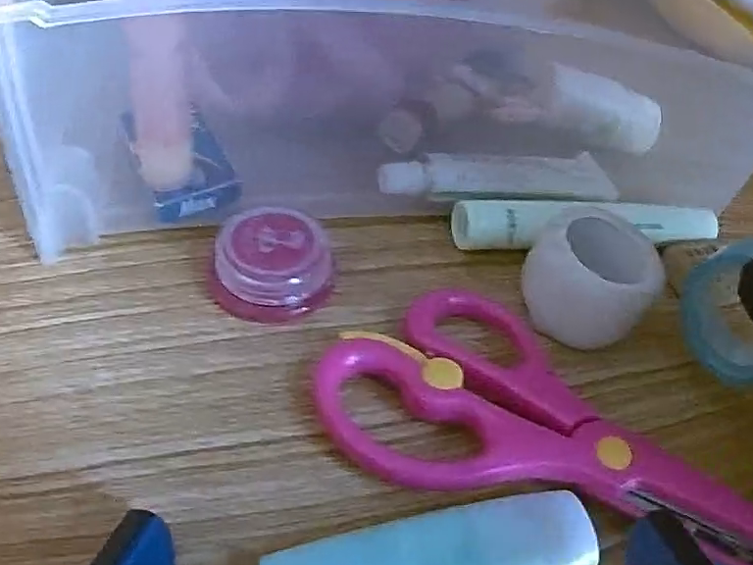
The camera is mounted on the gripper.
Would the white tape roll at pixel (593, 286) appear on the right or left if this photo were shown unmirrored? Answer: right
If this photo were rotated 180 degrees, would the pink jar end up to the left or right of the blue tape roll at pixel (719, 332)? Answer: right
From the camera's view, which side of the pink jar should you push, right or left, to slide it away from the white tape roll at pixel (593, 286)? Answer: right
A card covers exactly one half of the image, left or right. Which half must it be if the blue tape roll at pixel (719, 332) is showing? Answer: left
